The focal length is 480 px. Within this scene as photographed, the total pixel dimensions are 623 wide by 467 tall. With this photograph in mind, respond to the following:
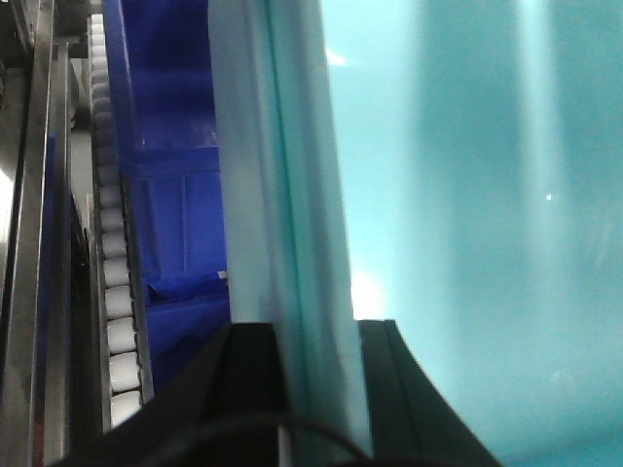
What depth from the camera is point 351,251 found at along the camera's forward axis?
20.8 cm

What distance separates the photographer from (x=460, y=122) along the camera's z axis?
0.707 ft

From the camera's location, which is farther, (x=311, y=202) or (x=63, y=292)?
(x=63, y=292)

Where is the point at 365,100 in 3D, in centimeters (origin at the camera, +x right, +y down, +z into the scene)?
(2.9, -5.0, 21.3)

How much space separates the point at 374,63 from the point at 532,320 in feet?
0.446

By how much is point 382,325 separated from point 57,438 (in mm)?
371

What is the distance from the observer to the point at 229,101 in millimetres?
150

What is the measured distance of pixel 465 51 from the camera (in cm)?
21.5

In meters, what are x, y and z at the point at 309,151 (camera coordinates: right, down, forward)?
(0.002, -0.012, 0.096)

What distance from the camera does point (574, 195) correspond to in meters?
0.228

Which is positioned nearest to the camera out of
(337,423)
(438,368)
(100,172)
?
(337,423)

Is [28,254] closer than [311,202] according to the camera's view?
No

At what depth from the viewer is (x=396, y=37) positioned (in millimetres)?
211

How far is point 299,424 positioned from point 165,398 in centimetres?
2.9

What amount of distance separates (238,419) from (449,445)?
0.033m

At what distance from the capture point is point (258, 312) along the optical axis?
12.7 centimetres

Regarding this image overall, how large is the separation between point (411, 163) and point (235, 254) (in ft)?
0.308

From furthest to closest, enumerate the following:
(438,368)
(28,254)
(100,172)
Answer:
1. (100,172)
2. (28,254)
3. (438,368)

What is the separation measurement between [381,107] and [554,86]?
85mm

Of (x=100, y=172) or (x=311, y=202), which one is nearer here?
(x=311, y=202)

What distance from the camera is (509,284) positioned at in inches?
8.63

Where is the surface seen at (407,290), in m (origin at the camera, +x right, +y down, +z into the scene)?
(0.047, 0.034, 0.211)

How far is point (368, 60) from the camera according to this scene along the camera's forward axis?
21.3cm
